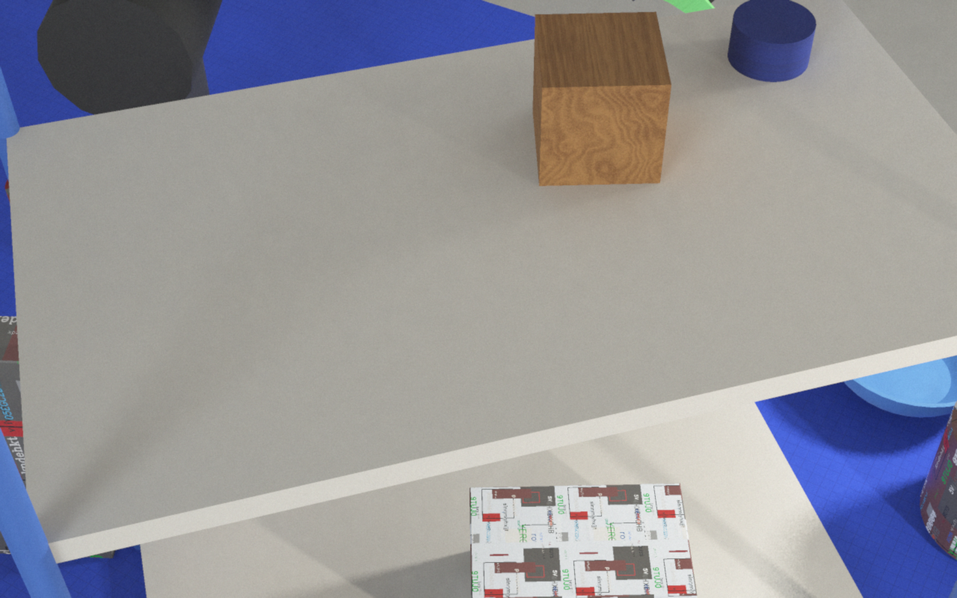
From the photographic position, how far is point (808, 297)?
21.04 inches

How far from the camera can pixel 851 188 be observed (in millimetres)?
580

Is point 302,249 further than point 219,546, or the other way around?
point 219,546

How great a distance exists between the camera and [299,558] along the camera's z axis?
0.826 metres

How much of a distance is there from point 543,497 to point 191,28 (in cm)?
39.1

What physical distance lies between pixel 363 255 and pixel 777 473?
0.418m

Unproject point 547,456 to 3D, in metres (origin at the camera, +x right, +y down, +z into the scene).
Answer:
(0.045, 0.103, 0.880)

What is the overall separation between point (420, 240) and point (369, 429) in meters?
0.102

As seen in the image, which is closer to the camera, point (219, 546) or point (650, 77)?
point (650, 77)

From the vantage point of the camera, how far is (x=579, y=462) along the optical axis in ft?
2.875

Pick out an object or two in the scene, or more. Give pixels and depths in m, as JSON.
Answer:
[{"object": "cylinder", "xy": [771, 39], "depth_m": 0.621}]

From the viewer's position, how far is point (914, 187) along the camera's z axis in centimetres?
58.0

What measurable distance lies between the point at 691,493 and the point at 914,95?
327mm

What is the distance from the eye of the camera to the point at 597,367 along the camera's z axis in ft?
1.672

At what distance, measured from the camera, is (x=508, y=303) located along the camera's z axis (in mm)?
534

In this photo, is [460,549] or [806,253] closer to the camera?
[806,253]

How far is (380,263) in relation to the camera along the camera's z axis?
0.550 metres

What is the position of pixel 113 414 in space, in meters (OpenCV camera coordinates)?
(-0.135, 0.043, 0.495)
